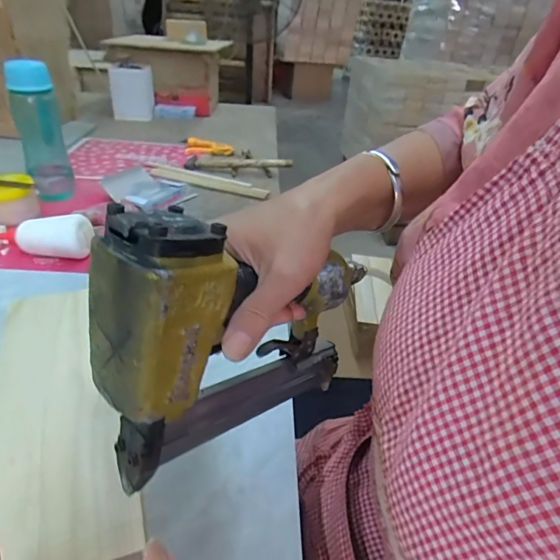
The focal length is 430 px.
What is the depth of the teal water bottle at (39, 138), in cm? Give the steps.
Edge pixels: (24, 58), (54, 201)
Actual size ≈ 26.3 cm
Apparent size = √((54 − 24)² + (201 − 58)²) = 146 px
Depth = focal length × actual size ÷ apparent size = 430 × 26.3 ÷ 146 = 77.5 cm
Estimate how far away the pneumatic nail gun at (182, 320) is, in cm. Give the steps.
Edge pixels: (129, 209), (129, 496)
Actual size ≈ 18.9 cm
Apparent size = 496 − 209 = 287 px
Depth = focal length × actual size ÷ apparent size = 430 × 18.9 ÷ 287 = 28.3 cm
